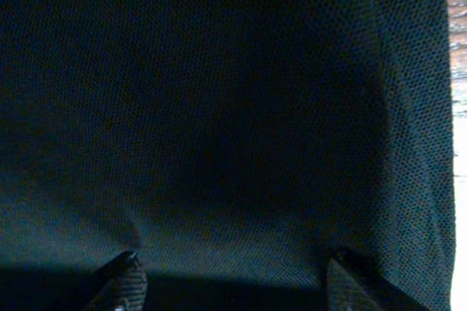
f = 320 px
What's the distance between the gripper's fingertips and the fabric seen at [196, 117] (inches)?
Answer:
1.8
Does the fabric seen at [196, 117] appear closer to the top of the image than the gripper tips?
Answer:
yes
